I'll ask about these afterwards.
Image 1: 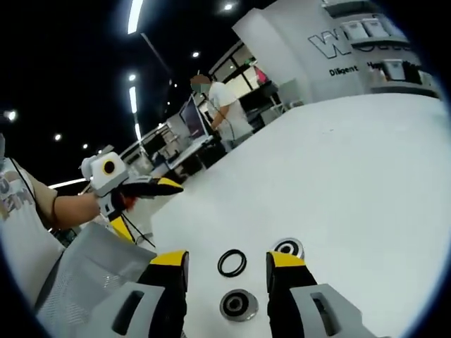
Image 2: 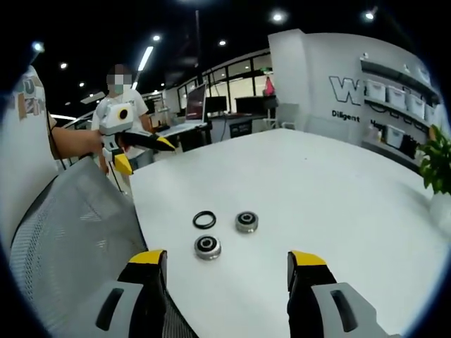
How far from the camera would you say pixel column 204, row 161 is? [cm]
Roughly 56.3 centimetres.
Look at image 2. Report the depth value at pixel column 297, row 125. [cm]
It's roughly 206.7 centimetres from the lens.
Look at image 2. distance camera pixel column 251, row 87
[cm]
About 309.8 centimetres from the camera.
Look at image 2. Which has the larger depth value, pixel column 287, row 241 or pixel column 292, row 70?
My answer is pixel column 292, row 70.
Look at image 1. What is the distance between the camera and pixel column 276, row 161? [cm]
Its depth is about 39.2 centimetres.
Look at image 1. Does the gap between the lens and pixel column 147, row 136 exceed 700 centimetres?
no
